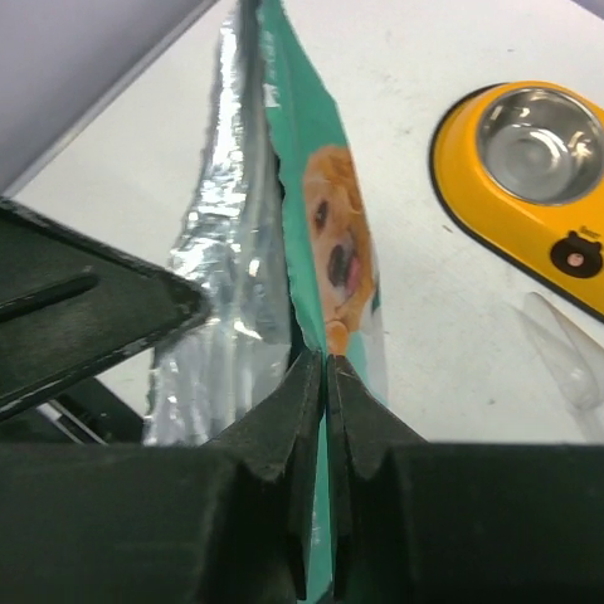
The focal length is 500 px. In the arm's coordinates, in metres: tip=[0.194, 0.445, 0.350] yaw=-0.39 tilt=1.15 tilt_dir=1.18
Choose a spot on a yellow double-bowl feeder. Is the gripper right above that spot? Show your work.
Yellow double-bowl feeder: pixel (575, 195)
Spot straight below the gripper: (327, 417)
Error right in the image ~ 0.252 m
Error up in the image ~ 0.216 m
Image right, in the arm's axes = (cos(yaw), sin(yaw)) = (cos(-0.39), sin(-0.39)) = (0.925, -0.380)
Image up, in the arm's axes = (-sin(yaw), cos(yaw)) = (0.380, 0.925)
Move = error right * image right + error up * image up = 0.252 * (0.925, -0.380) + 0.216 * (0.380, 0.925) = (0.315, 0.104) m
New position = tip + move = (0.194, 0.445) + (0.315, 0.104) = (0.509, 0.549) m
Length of the move = sqrt(0.315**2 + 0.104**2) = 0.332 m
Lined up (within 0.02 m)? 0.332 >= 0.02, so no
